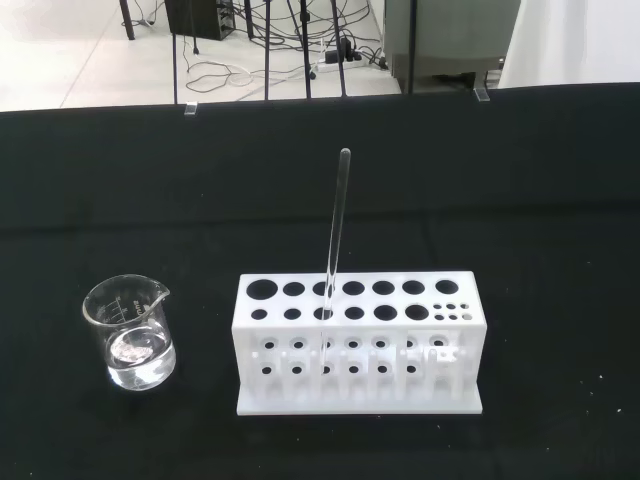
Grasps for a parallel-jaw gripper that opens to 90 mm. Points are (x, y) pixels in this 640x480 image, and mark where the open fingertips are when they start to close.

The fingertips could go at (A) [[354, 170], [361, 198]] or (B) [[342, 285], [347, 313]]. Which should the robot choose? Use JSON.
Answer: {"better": "A", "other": "finger_hits_object"}

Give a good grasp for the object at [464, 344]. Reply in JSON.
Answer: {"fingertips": [[351, 204], [353, 167]]}

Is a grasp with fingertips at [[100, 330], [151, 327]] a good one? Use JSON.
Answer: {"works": false, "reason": "too_narrow"}

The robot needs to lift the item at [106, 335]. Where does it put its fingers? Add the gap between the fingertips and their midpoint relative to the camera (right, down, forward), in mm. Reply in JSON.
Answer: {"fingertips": [[83, 334], [178, 301]], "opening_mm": 90, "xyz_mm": [-182, 74, 586]}

